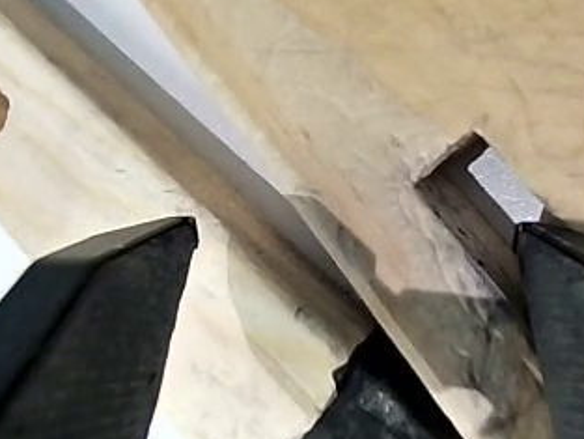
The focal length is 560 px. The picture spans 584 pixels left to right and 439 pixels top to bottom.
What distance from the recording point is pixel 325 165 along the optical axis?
0.340 ft

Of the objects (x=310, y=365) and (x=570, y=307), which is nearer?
(x=570, y=307)

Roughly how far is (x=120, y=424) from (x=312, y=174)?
5.1cm

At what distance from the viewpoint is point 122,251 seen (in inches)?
3.23

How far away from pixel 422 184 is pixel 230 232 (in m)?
0.039

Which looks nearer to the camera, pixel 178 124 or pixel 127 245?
pixel 127 245

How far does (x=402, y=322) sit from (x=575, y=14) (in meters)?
0.057

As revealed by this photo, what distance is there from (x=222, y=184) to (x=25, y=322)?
6.0 cm

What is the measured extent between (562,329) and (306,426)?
0.050m

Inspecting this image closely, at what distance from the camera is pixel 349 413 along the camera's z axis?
3.95 inches

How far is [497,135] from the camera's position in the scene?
0.290ft

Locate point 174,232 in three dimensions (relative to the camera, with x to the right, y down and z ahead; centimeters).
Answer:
(-1.9, 0.2, 9.5)

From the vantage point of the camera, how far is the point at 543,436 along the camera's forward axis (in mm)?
87

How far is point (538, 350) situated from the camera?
0.280ft

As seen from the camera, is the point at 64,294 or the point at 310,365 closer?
the point at 64,294

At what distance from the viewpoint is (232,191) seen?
0.401 ft

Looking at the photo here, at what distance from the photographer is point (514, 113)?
0.285 ft

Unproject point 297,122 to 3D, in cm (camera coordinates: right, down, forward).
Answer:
(0.1, -1.8, 10.7)

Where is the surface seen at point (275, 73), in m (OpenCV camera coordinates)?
(-0.003, -0.028, 0.109)

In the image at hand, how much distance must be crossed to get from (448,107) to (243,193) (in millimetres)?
49

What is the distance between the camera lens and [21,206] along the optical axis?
0.441 ft
